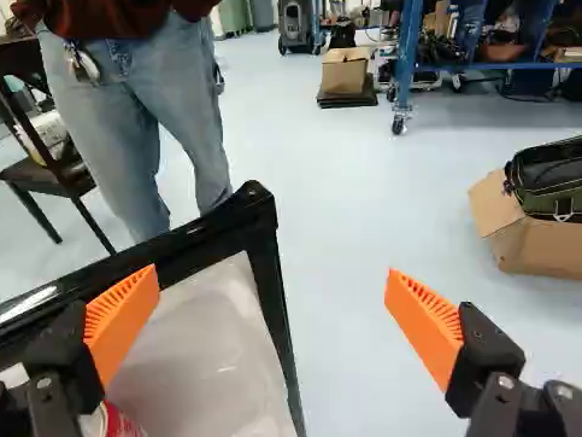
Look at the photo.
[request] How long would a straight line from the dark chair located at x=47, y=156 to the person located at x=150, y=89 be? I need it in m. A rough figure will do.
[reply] 0.62m
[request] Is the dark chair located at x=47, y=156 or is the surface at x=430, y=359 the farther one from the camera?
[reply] The dark chair located at x=47, y=156
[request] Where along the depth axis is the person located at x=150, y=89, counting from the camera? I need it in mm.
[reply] 708mm
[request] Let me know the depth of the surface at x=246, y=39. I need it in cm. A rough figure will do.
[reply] 596cm
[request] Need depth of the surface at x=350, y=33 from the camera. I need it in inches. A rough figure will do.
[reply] 145in
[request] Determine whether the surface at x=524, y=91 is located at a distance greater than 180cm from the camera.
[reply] Yes
